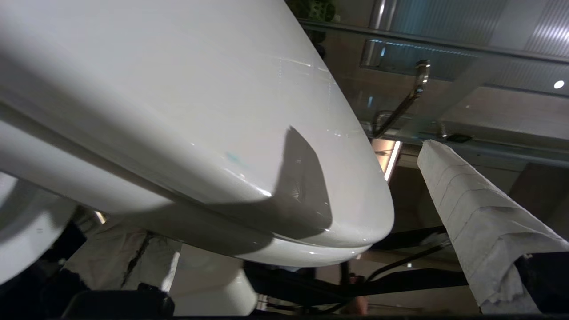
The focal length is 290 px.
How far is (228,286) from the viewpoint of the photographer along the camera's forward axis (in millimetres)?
351

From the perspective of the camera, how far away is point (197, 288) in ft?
1.18
